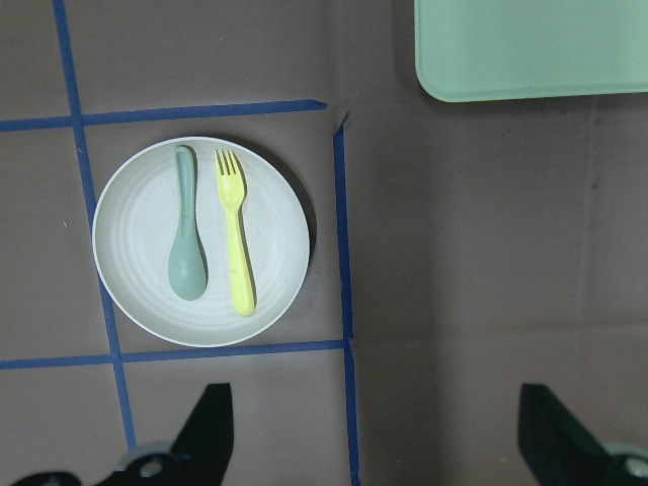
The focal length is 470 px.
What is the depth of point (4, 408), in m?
0.499
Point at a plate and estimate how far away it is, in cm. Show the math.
Pixel: (136, 215)
Opposite edges: (92, 241), (309, 241)
Size in pixels = 309 - 92 = 217 px
Actual size ≈ 20.1 cm
Distance from the camera = focal length · actual size / size in pixels = 470 · 20.1 / 217 = 43.5 cm
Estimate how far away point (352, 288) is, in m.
0.475
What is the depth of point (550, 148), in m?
0.446
